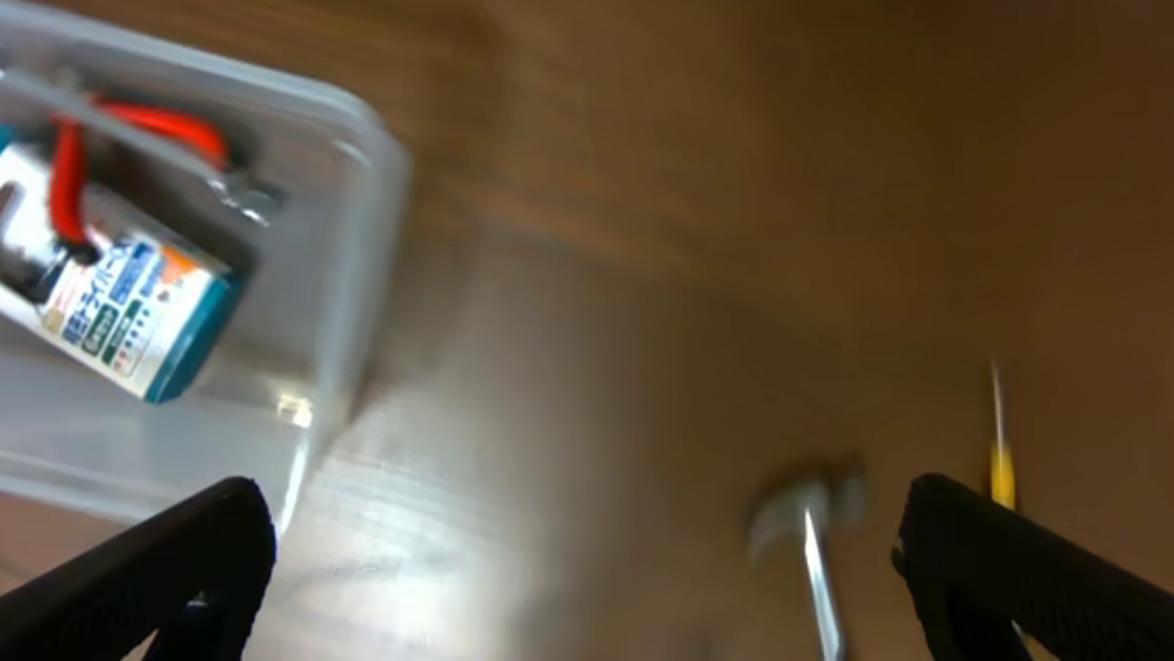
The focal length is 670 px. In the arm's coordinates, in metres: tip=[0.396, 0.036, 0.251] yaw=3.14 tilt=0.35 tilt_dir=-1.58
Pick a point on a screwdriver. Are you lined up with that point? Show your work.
Screwdriver: at (1001, 452)
Going straight down, the gripper lands at: (574, 312)
Offset right in the image ≈ 0.232 m
Offset up in the image ≈ -0.077 m
Image right, in the arm's axes = (cos(yaw), sin(yaw)) = (cos(3.14), sin(3.14)) = (-1.000, 0.002)
Image up, in the arm's axes = (-sin(yaw), cos(yaw)) = (-0.002, -1.000)
Move = offset right * image right + offset up * image up = 0.232 * (-1.000, 0.002) + (-0.077) * (-0.002, -1.000) = (-0.232, 0.077) m
New position = tip + move = (0.396, 0.036) + (-0.232, 0.077) = (0.164, 0.113) m
Distance to move = sqrt((-0.232)^2 + 0.077^2) = 0.244 m
Lined up (within 0.02 m)? 0.244 >= 0.02, so no
